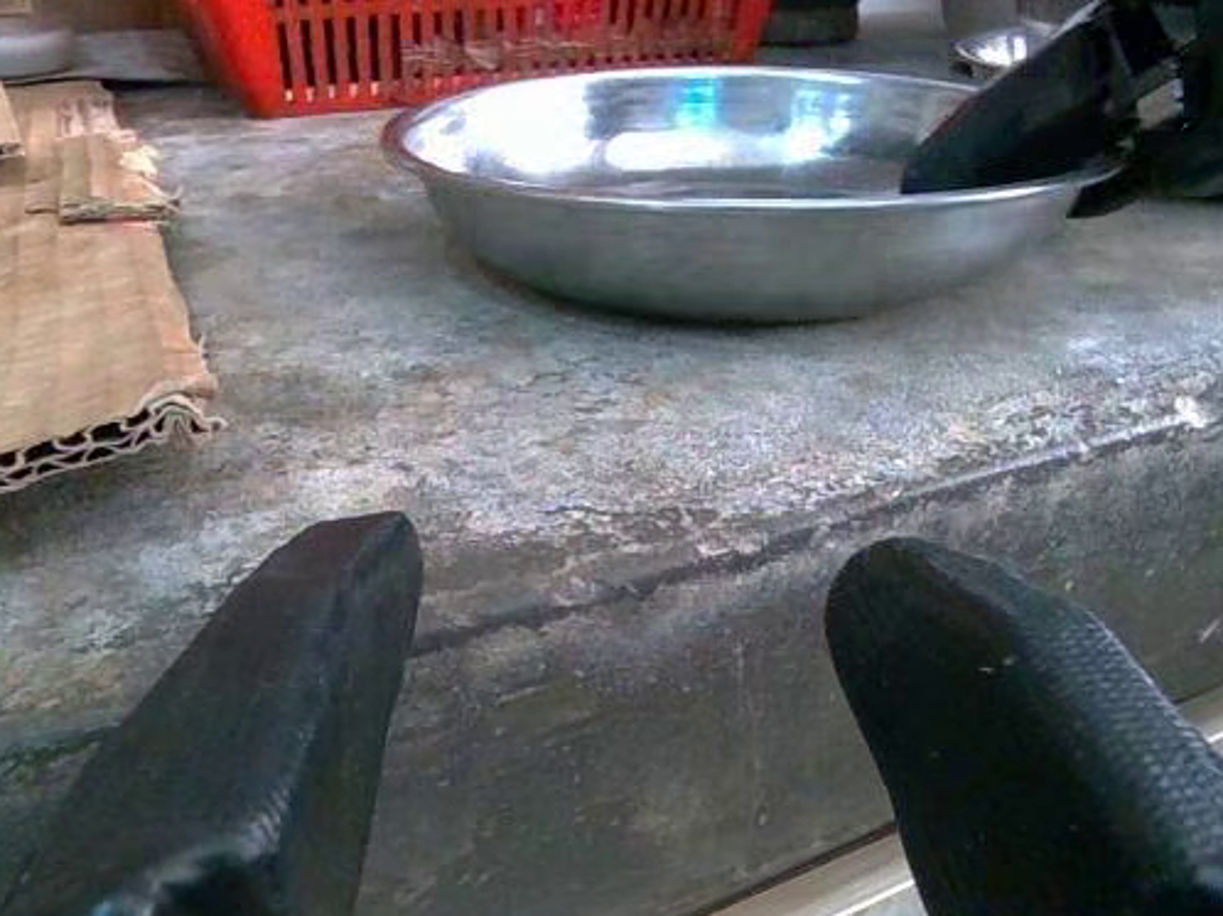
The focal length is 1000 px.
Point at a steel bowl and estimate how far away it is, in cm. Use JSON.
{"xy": [666, 232], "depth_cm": 18.1}
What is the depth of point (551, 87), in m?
0.289
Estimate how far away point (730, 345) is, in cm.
19.1
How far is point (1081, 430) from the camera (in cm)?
16.2
